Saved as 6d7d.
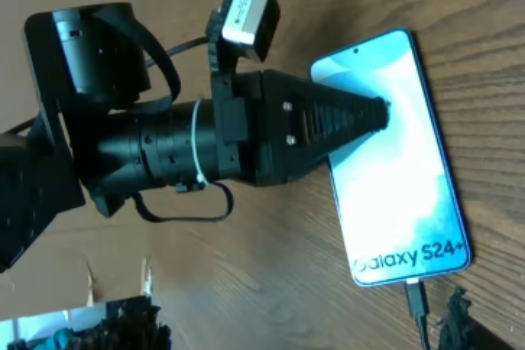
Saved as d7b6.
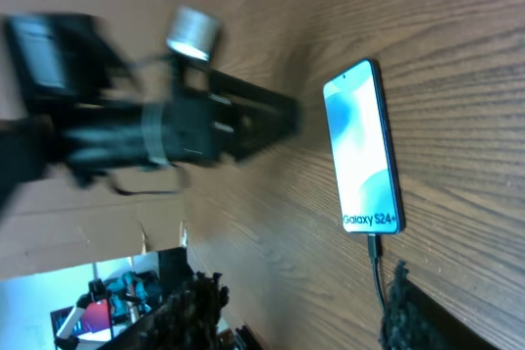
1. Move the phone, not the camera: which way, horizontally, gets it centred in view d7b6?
Left
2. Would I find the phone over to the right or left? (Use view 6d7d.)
Right
